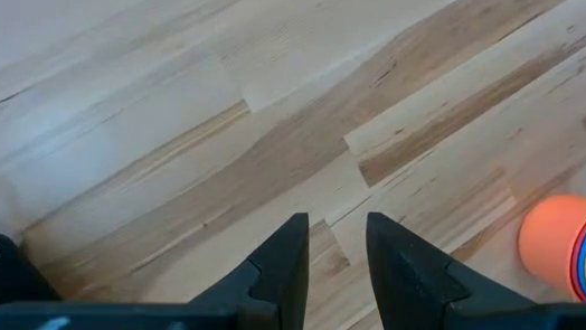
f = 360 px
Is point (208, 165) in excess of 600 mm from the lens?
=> nope
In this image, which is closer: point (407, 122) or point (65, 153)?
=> point (65, 153)
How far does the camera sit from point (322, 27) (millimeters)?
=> 243 mm
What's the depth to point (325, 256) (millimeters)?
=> 265 mm
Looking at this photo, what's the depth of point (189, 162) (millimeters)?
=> 234 mm
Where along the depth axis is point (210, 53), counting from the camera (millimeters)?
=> 229 mm
